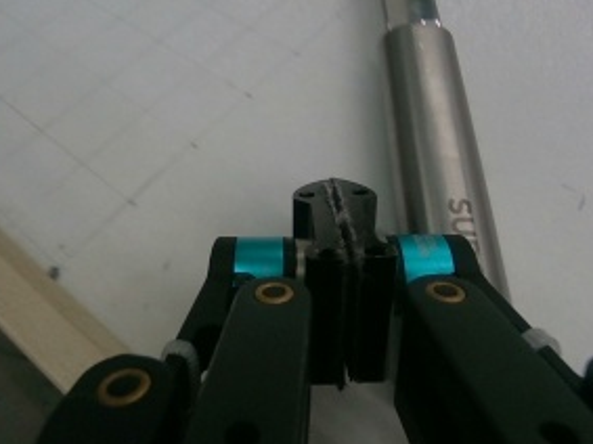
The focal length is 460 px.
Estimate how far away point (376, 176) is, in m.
0.12
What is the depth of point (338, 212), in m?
0.09
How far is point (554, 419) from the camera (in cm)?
4.7
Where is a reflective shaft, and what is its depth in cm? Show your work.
Location: (438, 172)
Opposite edges: (394, 174), (478, 155)
Size in the image = √((478 − 394)² + (174 − 155)²) = 86 px
True size ≈ 2.2 cm
Depth = focal length × true size / size in the image = 460 × 2.2 / 86 = 11.8 cm
